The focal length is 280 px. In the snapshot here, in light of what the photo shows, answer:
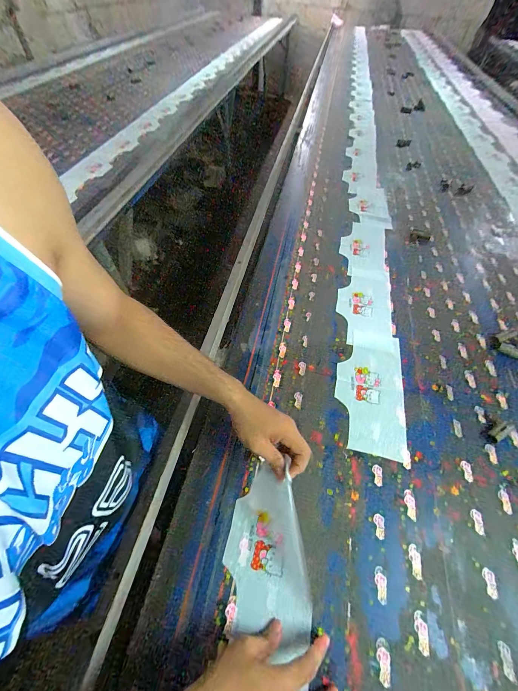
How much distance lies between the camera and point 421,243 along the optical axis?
0.922 m

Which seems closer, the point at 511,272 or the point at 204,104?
the point at 511,272

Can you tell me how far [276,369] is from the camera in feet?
2.037

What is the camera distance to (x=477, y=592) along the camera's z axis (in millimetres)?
401

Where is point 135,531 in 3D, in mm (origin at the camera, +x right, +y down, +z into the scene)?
(-189, 284, 428)

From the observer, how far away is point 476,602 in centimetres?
39.4

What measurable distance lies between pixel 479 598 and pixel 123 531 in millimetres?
523

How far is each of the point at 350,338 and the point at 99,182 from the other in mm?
1293

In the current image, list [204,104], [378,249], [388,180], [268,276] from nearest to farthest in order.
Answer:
[268,276] → [378,249] → [388,180] → [204,104]

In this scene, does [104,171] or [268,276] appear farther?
[104,171]

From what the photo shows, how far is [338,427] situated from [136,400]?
0.370 meters

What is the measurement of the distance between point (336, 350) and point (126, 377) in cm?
44.2

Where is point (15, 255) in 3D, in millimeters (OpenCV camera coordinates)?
(-162, -59, 186)

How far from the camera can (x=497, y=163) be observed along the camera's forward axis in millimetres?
1499

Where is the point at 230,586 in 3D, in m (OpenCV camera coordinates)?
(-0.041, 0.350, 0.406)

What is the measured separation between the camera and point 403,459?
50.6 centimetres

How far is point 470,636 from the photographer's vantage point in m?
0.374

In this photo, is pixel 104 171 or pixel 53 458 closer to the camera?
pixel 53 458

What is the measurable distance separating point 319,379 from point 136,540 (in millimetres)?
426

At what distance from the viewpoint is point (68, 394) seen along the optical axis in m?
0.242

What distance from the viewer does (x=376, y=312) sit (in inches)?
28.44

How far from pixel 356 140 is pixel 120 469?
6.293 ft

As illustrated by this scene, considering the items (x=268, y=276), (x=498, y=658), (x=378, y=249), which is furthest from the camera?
(x=378, y=249)
